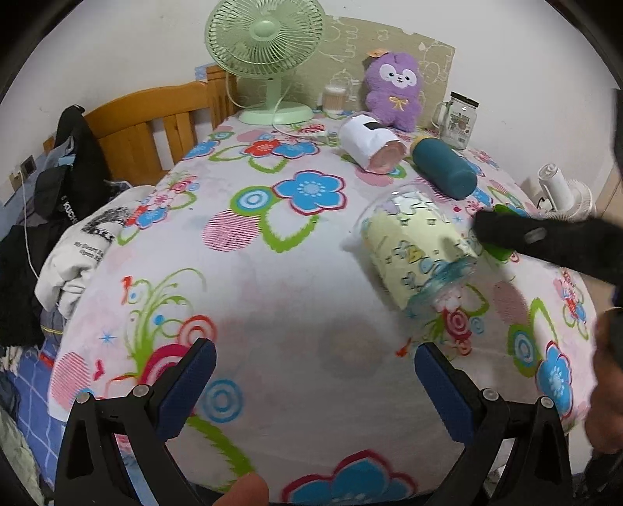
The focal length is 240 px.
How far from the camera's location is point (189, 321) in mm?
153

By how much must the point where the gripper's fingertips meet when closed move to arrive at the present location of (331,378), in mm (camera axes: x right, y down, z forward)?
(11, 31, 7)

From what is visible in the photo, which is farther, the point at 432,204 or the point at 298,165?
the point at 298,165

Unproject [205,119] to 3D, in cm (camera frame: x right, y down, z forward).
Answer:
(-31.0, -43.5, 53.0)

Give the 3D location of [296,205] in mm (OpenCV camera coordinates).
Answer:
(-18, -69, 243)

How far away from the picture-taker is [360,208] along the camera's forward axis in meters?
0.247

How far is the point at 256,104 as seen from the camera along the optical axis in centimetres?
46.9

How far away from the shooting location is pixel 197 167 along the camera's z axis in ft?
0.974

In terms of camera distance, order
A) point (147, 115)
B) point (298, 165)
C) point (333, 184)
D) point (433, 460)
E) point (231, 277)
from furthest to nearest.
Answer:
1. point (147, 115)
2. point (298, 165)
3. point (333, 184)
4. point (231, 277)
5. point (433, 460)

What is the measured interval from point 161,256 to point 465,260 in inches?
9.53

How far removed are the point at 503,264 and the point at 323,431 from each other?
0.833 ft

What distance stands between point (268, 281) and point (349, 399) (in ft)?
0.340

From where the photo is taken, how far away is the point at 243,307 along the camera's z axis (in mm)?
165

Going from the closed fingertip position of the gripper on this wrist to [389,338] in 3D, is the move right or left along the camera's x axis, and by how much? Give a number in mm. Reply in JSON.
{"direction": "right", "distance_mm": 53}

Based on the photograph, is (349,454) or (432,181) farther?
(432,181)

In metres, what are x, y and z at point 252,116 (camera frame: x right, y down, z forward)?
(-0.132, -0.335, 0.425)

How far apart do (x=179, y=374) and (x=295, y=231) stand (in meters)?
0.165

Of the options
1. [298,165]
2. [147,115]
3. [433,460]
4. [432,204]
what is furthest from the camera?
[147,115]

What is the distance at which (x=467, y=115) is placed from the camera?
0.377 metres

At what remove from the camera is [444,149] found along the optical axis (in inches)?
10.88

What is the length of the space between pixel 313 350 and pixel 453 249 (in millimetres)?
108

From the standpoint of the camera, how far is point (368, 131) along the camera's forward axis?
262mm

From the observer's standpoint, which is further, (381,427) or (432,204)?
(432,204)

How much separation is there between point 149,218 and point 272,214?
0.148 m

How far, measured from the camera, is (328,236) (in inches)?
8.51

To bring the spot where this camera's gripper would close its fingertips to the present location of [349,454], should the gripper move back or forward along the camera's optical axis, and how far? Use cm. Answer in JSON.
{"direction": "back", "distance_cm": 2.4}

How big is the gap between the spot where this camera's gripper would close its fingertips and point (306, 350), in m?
0.025
